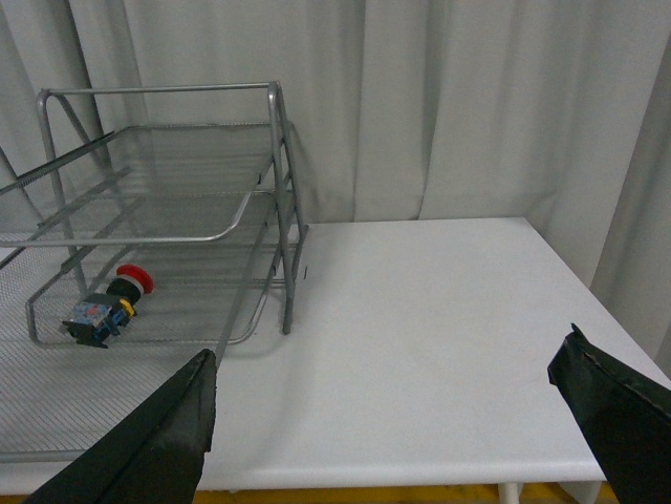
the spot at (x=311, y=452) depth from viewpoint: 0.365 m
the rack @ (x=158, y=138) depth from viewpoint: 0.632 m
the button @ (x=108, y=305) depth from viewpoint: 0.456 m
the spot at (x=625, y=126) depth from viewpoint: 0.575 m
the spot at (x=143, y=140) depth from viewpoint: 0.632 m
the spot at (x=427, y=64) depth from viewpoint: 0.589 m
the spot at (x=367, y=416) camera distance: 0.395 m
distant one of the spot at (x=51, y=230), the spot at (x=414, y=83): the spot at (x=414, y=83)
